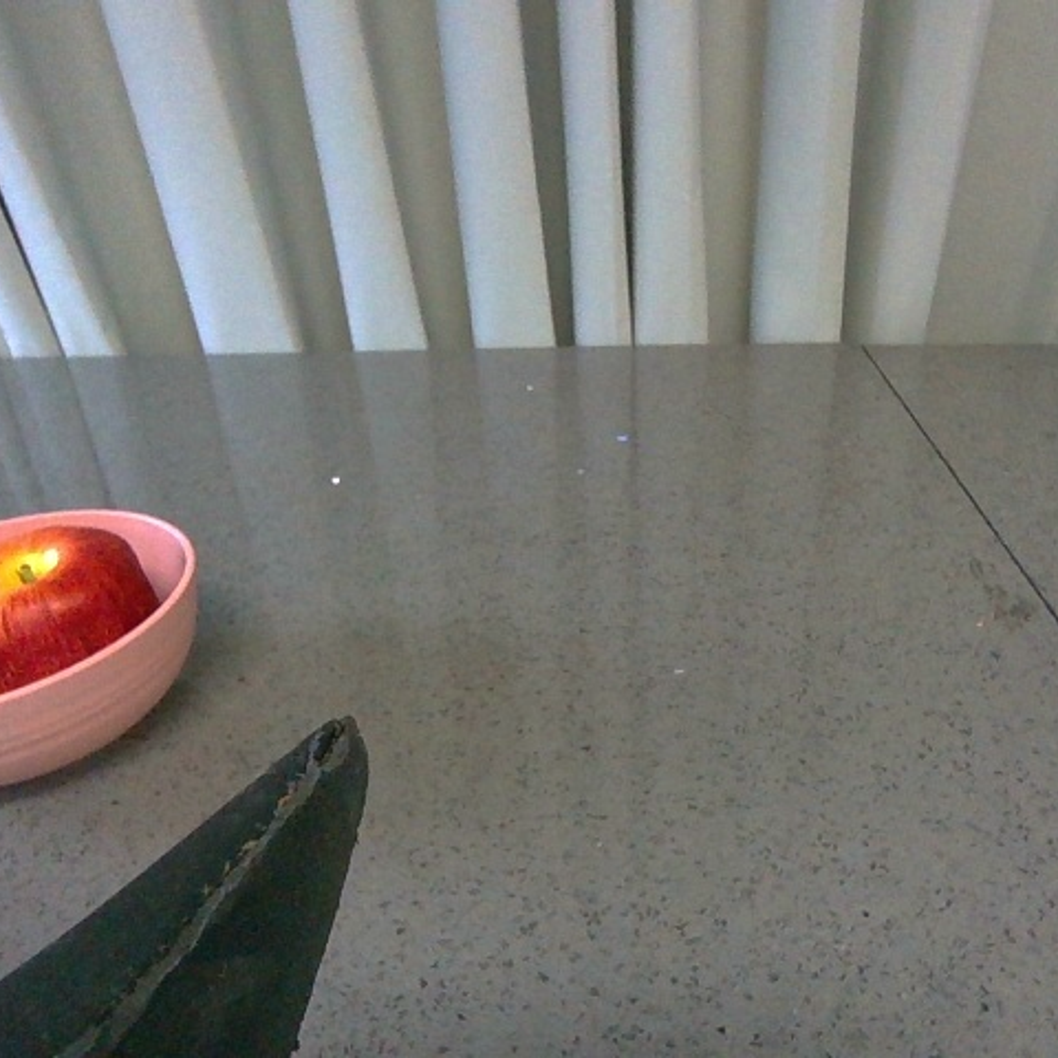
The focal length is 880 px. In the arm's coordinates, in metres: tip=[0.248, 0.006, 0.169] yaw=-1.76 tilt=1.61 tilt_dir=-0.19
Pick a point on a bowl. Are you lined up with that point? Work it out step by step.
Bowl: pixel (71, 693)
Where the gripper would land if it went straight down: below the picture
Error right in the picture ≈ -0.181 m
Error up in the picture ≈ 0.136 m
Picture right, in the arm's axes = (cos(yaw), sin(yaw)) = (cos(-1.76), sin(-1.76)) = (-0.188, -0.982)
Picture up, in the arm's axes = (-sin(yaw), cos(yaw)) = (0.982, -0.188)
Move = error right × picture right + error up × picture up = -0.181 × (-0.188, -0.982) + 0.136 × (0.982, -0.188) = (0.168, 0.152) m
New position = tip + move = (0.248, 0.006) + (0.168, 0.152) = (0.416, 0.158) m
Distance to move = √(0.168² + 0.152²) = 0.227 m
Lined up (within 0.02 m)? 0.227 ≥ 0.02, so no
